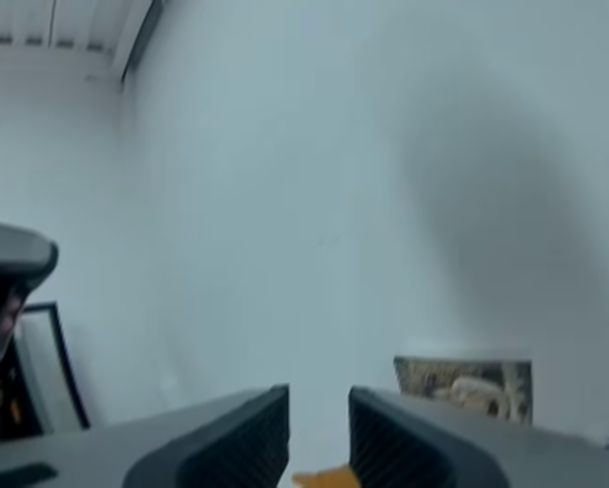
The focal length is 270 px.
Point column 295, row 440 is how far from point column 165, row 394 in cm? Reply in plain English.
Around 142.1 centimetres, point to point.
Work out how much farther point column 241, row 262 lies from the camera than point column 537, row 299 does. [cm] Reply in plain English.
It's 50.3 centimetres farther away.
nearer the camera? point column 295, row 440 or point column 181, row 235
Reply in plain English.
I'd say point column 295, row 440.
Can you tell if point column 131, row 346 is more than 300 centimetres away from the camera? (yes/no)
No.
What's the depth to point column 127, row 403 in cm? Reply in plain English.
It's 150.8 centimetres away.
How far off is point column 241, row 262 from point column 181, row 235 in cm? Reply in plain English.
About 49.2 centimetres apart.
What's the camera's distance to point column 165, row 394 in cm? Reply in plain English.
Approximately 163.0 centimetres.
